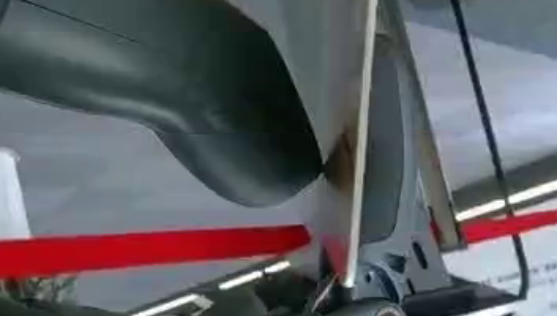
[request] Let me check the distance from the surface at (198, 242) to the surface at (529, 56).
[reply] 243 centimetres
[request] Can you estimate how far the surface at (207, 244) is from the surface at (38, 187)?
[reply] 272 centimetres
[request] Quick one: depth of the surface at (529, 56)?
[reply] 305 centimetres
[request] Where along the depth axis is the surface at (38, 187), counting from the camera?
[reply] 355 centimetres
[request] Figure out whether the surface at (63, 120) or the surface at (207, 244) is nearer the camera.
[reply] The surface at (207, 244)
